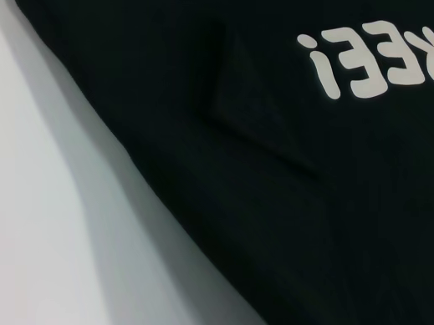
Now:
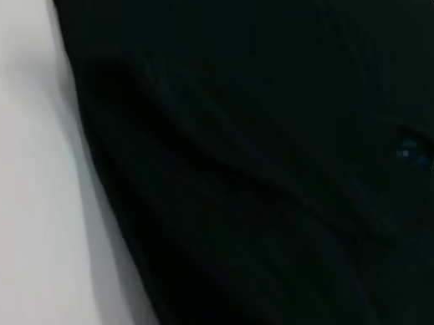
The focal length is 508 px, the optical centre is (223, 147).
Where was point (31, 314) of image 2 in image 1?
[38, 231]
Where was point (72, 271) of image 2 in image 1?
[66, 189]
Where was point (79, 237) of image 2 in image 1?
[66, 161]
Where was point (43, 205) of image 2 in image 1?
[25, 141]
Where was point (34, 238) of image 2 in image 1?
[25, 171]
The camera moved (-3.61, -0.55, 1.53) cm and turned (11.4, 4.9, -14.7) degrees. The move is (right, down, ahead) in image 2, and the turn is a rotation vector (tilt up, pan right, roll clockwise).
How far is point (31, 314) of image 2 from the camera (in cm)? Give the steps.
In image 1: (38, 231)
Lens distortion: small
With the camera's turn undone = (38, 231) rotated by (-11.4, -4.9, 14.7) degrees = (-53, 283)
Shift in x = -53 - 31 = -84 px
Pixels from centre = -53 - 223 = -276 px
Depth = (focal length * move right - pixels from centre * move ahead) / shift = (508 * (-3.61) - (-276) * 1.53) / (-84) = (-1833.88 - (-422.28)) / (-84) = -1411.6 / (-84) = 16.8 cm
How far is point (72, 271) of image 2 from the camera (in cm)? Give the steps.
In image 1: (66, 189)
Lens distortion: small
With the camera's turn undone = (66, 189) rotated by (-11.4, -4.9, 14.7) degrees = (-7, 245)
Shift in x = -7 - 72 = -79 px
Pixels from centre = -7 - 223 = -230 px
Depth = (focal length * move right - pixels from centre * move ahead) / shift = (508 * (-3.61) - (-230) * 1.53) / (-79) = (-1833.88 - (-351.9)) / (-79) = -1481.98 / (-79) = 18.8 cm
